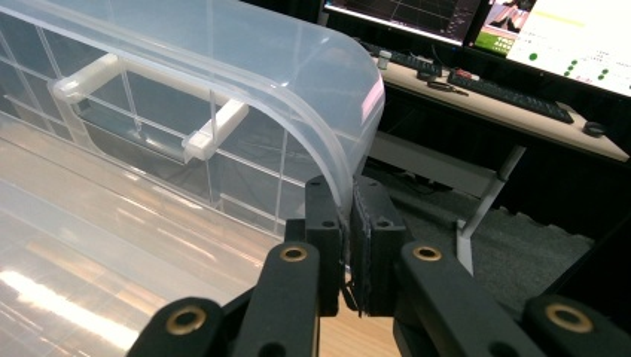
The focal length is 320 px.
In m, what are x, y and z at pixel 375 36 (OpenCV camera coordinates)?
(0.277, -0.646, 1.465)

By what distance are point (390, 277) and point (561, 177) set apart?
7.215ft

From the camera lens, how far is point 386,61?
1117 millimetres

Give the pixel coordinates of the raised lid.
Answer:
(246, 82)

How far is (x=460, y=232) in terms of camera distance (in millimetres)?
1639

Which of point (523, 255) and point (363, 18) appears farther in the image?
point (523, 255)

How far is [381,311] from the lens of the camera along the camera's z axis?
0.082 m

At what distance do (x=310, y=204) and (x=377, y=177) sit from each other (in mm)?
1932

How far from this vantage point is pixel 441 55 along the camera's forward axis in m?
1.411

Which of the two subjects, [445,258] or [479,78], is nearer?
[445,258]

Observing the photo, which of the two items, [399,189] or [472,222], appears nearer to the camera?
[472,222]

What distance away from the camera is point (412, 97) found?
936mm

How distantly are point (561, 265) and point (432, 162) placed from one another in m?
0.898

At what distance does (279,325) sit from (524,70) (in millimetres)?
1560

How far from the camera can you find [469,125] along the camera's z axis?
915 mm

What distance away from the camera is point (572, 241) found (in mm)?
1883

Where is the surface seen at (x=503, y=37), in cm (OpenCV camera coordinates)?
(74.0, -55.1, 125.7)

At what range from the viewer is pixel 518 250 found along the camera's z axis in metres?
1.692
